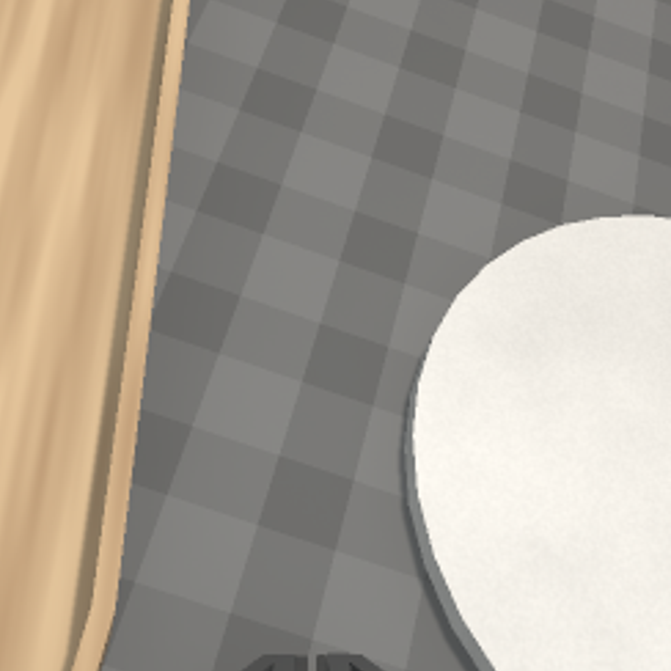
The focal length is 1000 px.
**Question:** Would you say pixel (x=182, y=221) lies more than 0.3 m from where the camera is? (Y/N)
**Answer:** N

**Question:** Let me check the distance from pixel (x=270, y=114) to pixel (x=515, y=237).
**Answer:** 5 cm

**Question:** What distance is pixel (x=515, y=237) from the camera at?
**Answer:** 17 cm

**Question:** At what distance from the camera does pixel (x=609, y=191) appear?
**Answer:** 18 cm

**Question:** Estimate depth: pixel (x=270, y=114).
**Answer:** 17 cm

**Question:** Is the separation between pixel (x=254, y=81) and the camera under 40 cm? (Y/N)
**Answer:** Y

